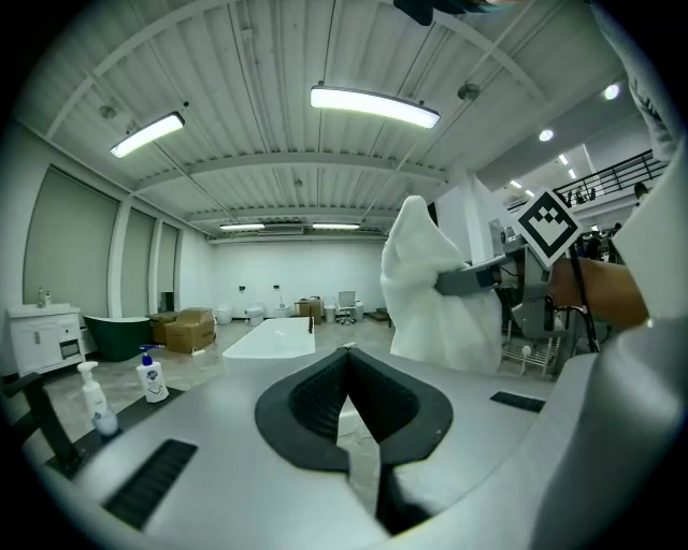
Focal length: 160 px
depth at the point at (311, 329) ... 67.4 inches
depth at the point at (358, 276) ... 205.9 inches
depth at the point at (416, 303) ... 8.2 inches
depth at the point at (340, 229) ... 200.8 inches
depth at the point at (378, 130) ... 62.7 inches
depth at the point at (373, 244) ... 212.2 inches
